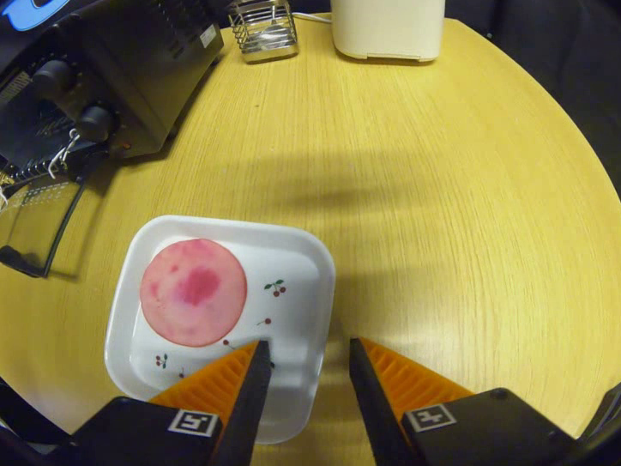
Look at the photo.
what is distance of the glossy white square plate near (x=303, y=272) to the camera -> 0.181 m
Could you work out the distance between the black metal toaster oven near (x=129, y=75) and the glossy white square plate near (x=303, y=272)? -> 0.227 m
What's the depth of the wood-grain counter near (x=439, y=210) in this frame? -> 0.188 m
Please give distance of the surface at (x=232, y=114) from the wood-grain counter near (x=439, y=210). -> 0.226 m
